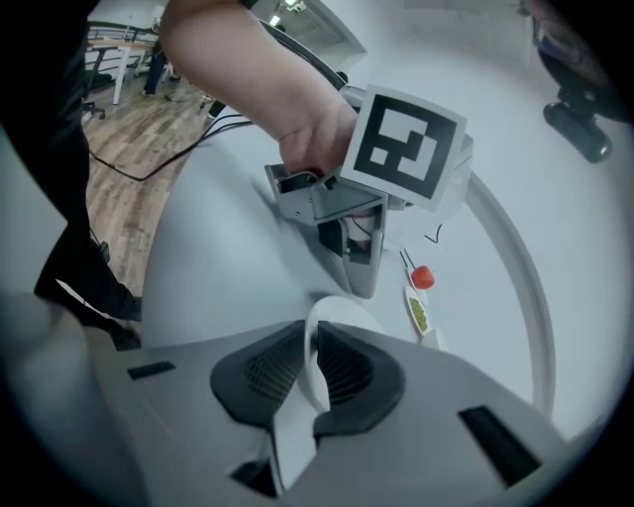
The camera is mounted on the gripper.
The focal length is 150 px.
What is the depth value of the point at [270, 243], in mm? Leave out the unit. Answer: 150
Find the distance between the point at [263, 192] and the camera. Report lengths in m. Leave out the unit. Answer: 0.186
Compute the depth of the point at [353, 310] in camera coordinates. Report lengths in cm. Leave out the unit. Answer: 14.7
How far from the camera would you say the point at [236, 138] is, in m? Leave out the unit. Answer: 0.219
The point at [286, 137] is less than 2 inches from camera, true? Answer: No
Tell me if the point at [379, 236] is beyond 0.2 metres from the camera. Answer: No
